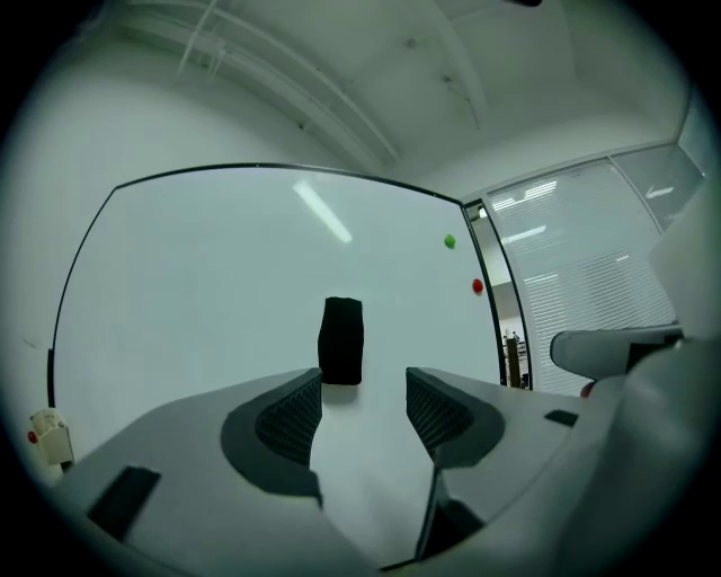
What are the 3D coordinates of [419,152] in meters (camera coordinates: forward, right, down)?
(1.733, 0.715, -1.674)

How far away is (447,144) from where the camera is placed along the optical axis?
1.475 m

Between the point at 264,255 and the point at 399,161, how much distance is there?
7.941 ft

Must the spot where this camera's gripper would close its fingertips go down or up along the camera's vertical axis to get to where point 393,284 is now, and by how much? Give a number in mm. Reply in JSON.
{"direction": "up", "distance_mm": 57}

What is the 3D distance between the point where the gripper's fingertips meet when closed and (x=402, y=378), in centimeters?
15.4

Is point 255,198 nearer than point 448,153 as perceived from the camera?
Yes

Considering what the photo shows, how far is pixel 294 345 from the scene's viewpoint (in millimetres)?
214

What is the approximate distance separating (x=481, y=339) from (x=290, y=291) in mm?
357

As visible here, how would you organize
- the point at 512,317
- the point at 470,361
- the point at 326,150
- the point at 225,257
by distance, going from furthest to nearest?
the point at 326,150 → the point at 512,317 → the point at 470,361 → the point at 225,257

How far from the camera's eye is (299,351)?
0.698 feet

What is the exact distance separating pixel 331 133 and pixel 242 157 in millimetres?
1072

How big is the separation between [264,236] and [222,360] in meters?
0.204

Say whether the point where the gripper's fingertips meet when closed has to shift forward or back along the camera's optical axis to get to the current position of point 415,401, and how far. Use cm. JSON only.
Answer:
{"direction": "back", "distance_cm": 3.1}

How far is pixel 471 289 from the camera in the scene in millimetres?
325

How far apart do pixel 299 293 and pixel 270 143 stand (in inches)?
69.95

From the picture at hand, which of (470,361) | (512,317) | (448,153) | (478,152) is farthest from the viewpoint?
(448,153)

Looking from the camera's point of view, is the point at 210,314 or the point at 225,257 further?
the point at 225,257

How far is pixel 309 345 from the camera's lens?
0.718ft

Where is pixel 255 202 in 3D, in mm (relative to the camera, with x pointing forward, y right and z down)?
(282, -210, -167)

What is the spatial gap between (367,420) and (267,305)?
0.213 m

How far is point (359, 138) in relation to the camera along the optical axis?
1.706m

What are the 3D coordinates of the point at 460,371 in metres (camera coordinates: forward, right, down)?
(0.253, 0.169, 0.146)

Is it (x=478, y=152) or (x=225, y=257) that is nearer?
(x=225, y=257)

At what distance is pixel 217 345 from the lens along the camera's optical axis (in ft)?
0.613

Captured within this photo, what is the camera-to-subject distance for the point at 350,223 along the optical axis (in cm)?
31.1

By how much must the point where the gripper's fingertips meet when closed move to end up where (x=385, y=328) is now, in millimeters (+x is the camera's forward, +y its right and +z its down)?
(143, 28, 10)

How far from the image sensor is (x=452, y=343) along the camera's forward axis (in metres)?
0.269
